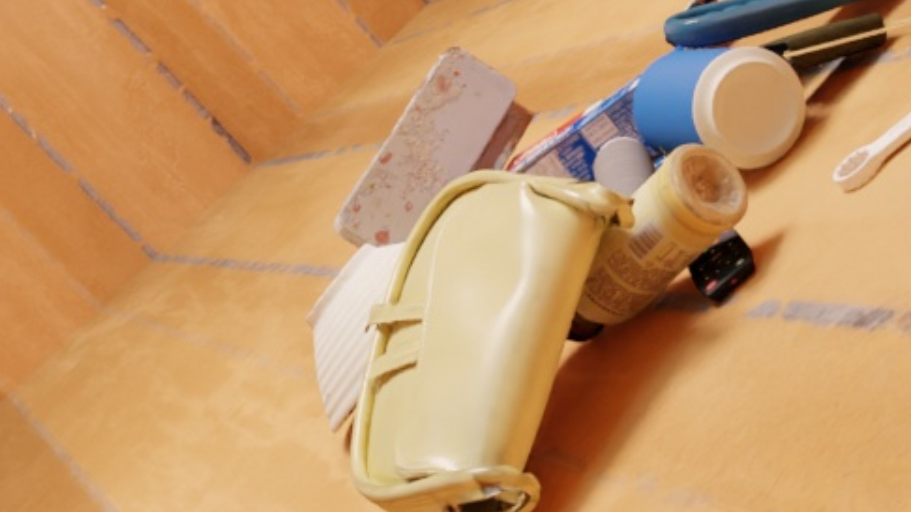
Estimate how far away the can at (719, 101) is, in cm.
117.0
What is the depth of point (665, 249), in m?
1.015
